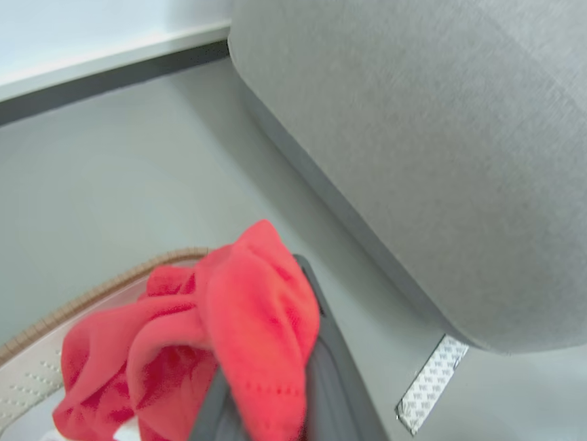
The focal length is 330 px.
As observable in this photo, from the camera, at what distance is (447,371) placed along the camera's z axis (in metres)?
0.49

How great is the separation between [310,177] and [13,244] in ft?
1.24

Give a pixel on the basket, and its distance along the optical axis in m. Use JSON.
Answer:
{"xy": [11, 350], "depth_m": 0.206}

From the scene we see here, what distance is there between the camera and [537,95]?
0.27 m

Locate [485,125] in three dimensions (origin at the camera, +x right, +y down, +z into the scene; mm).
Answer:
(159, -79, 282)

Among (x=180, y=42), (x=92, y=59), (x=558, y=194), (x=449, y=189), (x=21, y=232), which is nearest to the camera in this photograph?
(x=558, y=194)

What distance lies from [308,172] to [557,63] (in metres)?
0.27

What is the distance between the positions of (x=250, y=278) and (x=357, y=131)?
309mm

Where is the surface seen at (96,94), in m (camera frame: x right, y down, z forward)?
(-0.298, -0.191, 0.485)

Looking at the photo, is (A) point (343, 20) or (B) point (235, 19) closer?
(A) point (343, 20)

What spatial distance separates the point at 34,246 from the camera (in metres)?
0.38

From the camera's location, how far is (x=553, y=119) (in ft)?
0.87

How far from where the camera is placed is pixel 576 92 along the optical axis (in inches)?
10.45

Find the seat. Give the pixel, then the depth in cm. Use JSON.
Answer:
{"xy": [486, 150], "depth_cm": 28.7}

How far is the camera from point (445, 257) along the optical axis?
353 millimetres

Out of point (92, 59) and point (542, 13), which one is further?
point (92, 59)

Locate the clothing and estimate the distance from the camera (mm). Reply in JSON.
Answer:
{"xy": [242, 332], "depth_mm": 68}

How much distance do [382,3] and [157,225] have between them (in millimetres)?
363

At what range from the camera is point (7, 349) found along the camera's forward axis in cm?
20.4

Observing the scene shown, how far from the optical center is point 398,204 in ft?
1.19

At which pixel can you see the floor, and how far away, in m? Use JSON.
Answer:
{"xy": [44, 183], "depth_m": 0.417}
